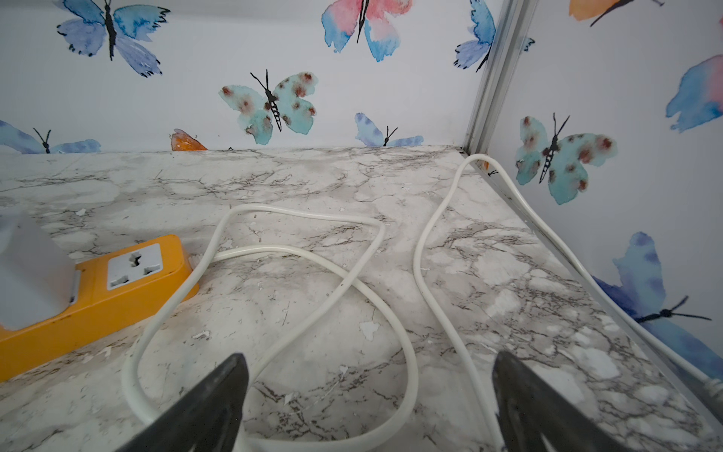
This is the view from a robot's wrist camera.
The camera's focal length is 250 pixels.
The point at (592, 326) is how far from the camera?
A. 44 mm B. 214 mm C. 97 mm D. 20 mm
B.
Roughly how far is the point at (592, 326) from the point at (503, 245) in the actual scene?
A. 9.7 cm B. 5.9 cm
A.
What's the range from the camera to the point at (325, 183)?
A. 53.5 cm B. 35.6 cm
B.
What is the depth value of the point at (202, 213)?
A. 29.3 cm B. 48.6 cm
A.
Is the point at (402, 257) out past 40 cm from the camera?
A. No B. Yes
A.
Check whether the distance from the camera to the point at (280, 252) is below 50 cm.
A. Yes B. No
A.
